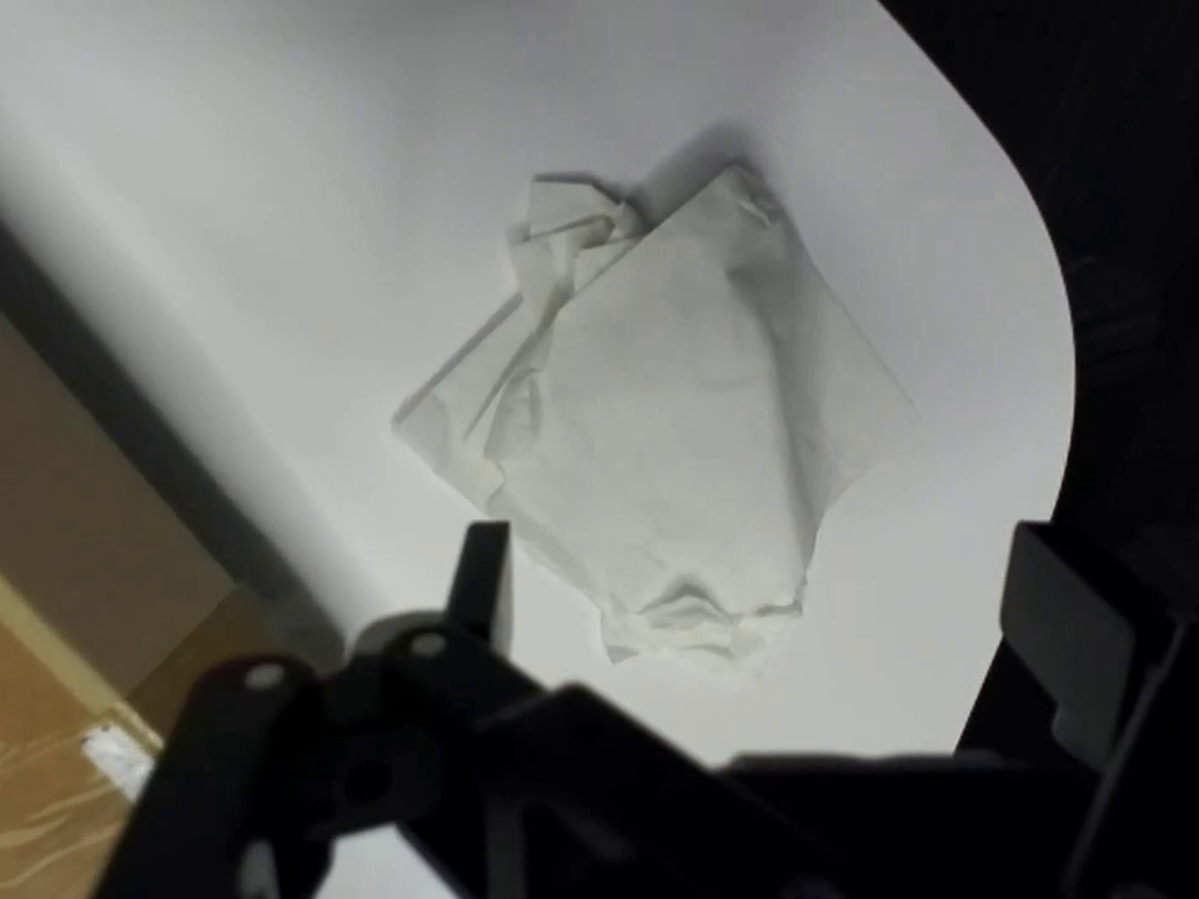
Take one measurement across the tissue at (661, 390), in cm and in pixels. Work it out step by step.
Actual size ≈ 14.3 cm
Opposite edges: (511, 232), (813, 549)
Size in pixels = √((813 − 511)² + (549 − 232)²) = 438 px
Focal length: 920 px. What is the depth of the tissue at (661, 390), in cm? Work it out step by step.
Distance = focal length × actual size ÷ size in pixels = 920 × 14.3 ÷ 438 = 30.0 cm
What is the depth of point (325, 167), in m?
0.25
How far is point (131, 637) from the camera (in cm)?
22.8
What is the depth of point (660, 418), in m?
0.28
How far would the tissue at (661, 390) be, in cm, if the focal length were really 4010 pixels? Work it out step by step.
Distance = focal length × actual size ÷ size in pixels = 4010 × 14.3 ÷ 438 = 130.9 cm
